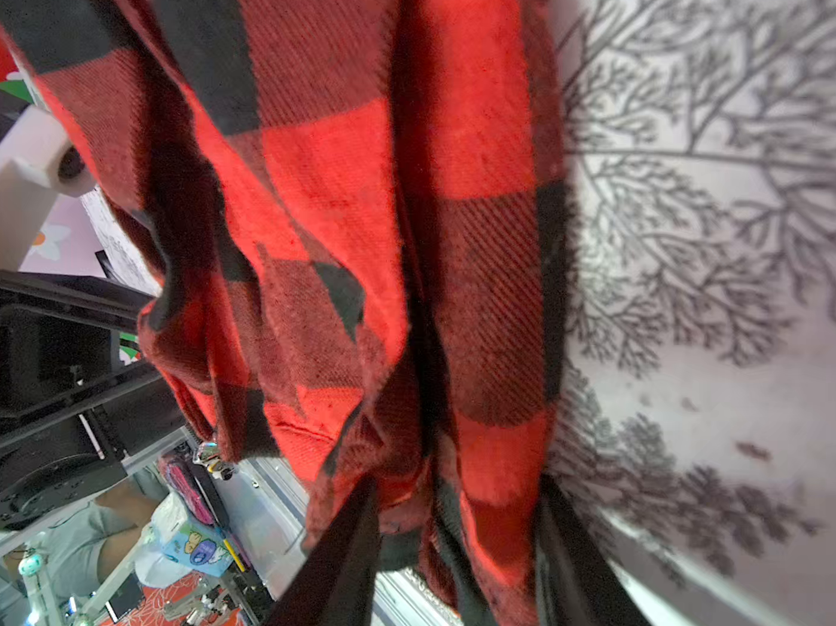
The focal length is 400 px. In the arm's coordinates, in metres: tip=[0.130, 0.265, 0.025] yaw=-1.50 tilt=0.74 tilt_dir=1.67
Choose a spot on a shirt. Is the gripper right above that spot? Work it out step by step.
Shirt: pixel (335, 172)
Where the gripper would land: (454, 501)
Offset right in the picture ≈ -0.019 m
Offset up in the picture ≈ 0.072 m
Picture right, in the arm's axes = (cos(yaw), sin(yaw)) = (cos(-1.50), sin(-1.50)) = (0.071, -0.997)
Picture up, in the arm's axes = (-sin(yaw), cos(yaw)) = (0.997, 0.071)
Move = offset right × picture right + offset up × picture up = -0.019 × (0.071, -0.997) + 0.072 × (0.997, 0.071) = (0.070, 0.024) m
Goal = tip + move = (0.130, 0.265) + (0.070, 0.024) = (0.200, 0.289) m
Distance to move = √(0.070² + 0.024²) = 0.074 m
Lined up (within 0.02 m)? 0.074 ≥ 0.02, so no
